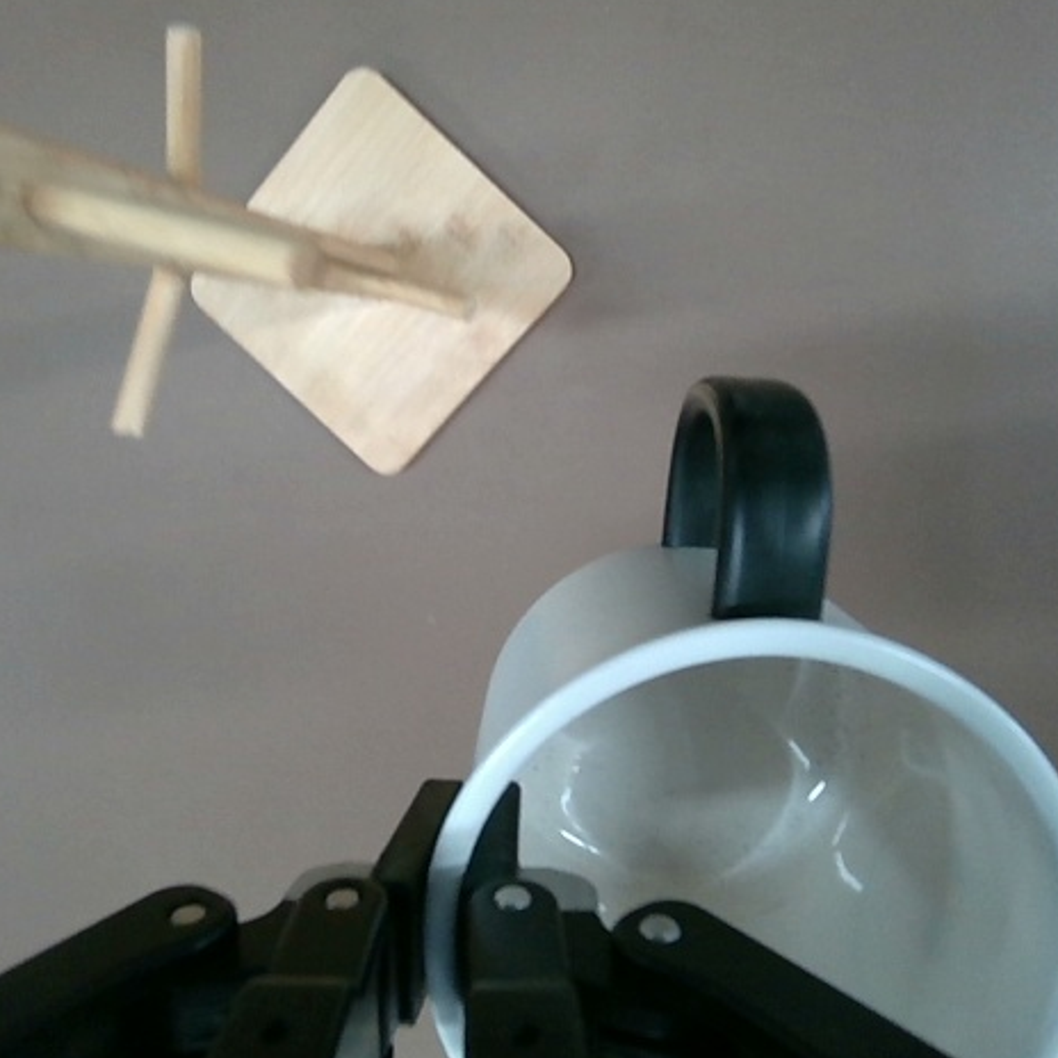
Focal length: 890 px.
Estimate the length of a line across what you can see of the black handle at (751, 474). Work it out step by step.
Actual size ≈ 3.5 cm
Edges: (738, 616), (761, 382)
Size in the image = √((761 - 738)² + (616 - 382)²) = 235 px
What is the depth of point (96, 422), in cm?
53.4
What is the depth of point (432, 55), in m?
0.464
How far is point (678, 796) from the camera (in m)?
0.202
